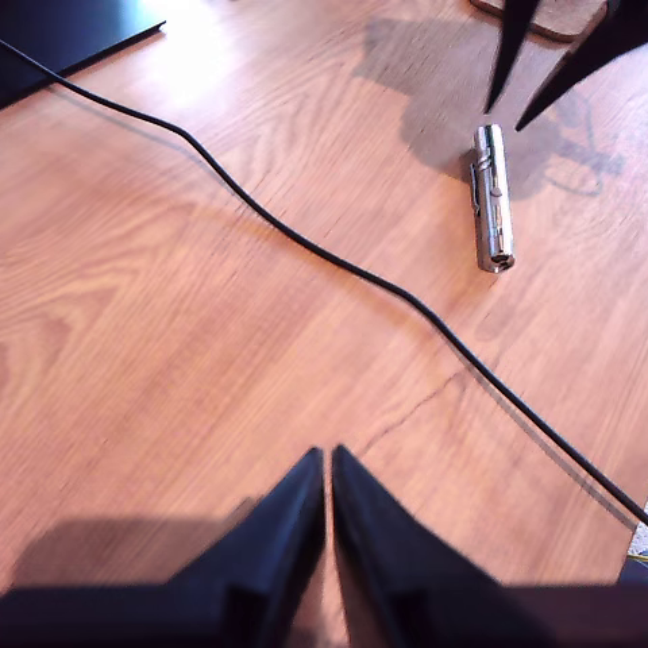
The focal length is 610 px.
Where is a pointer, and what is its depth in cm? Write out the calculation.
Pixel: (489, 215)
Edge pixels: (473, 200), (509, 197)
Span in the image = √((509 - 473)² + (200 - 197)²) = 36 px
Actual span ≈ 2.2 cm
Depth = focal length × actual span / span in the image = 610 × 2.2 / 36 = 37.3 cm
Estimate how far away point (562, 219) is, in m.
0.374
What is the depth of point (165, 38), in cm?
45.0
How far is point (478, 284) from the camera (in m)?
0.343
